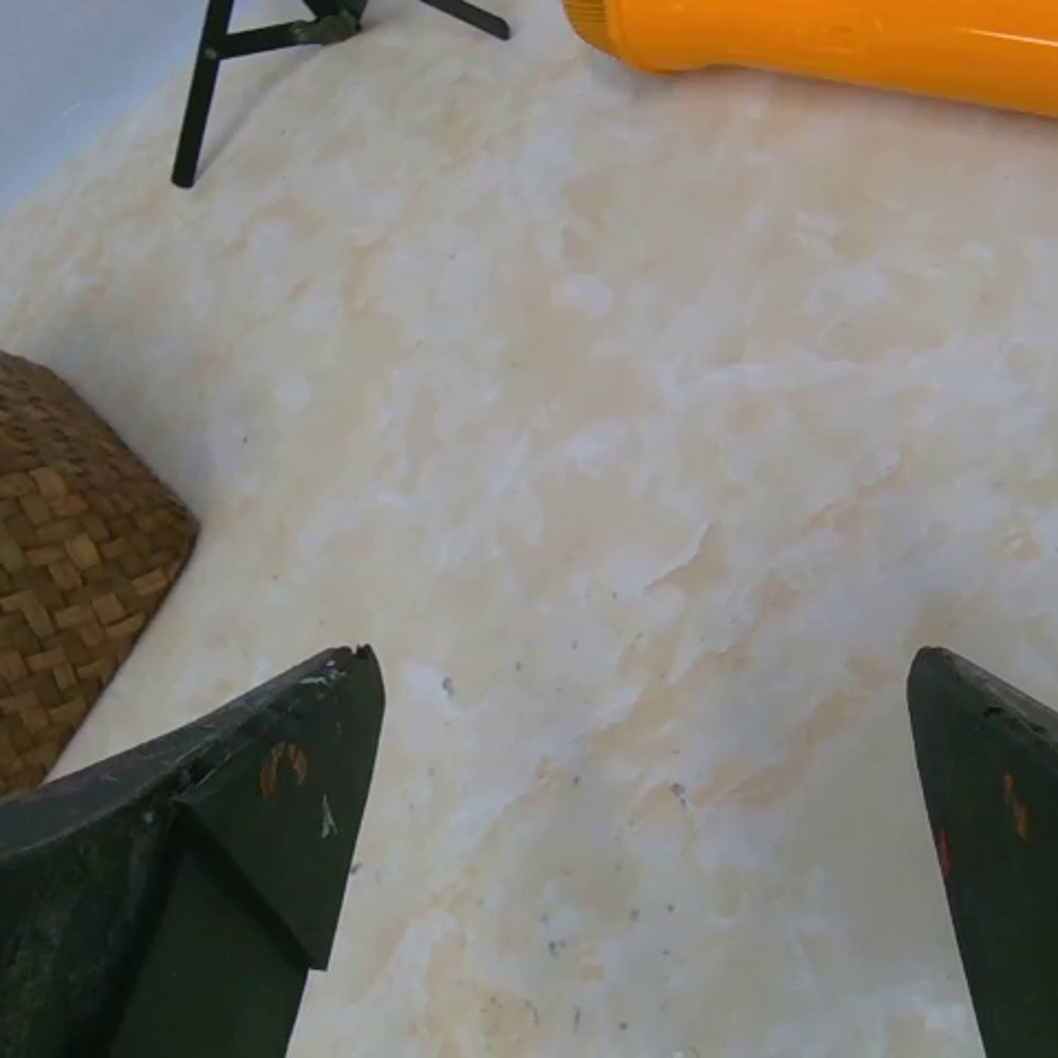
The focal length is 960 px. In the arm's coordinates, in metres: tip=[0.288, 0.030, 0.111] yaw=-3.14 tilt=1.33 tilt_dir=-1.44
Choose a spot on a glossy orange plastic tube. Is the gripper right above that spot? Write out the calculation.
Glossy orange plastic tube: at (973, 49)
Where the gripper would land: (835, 770)
Gap right in the picture ≈ 0.062 m
Gap up in the picture ≈ 0.173 m
Picture right, in the arm's axes = (cos(yaw), sin(yaw)) = (cos(-3.14), sin(-3.14)) = (-1.000, -0.002)
Picture up, in the arm's axes = (-sin(yaw), cos(yaw)) = (0.002, -1.000)
Move = gap right · picture right + gap up · picture up = 0.062 · (-1.000, -0.002) + 0.173 · (0.002, -1.000) = (-0.062, -0.173) m
New position = tip + move = (0.288, 0.030) + (-0.062, -0.173) = (0.226, -0.143) m
Distance to move = √((-0.062)² + (-0.173)²) = 0.184 m
Lined up (within 0.02 m)? 0.184 ≥ 0.02, so no
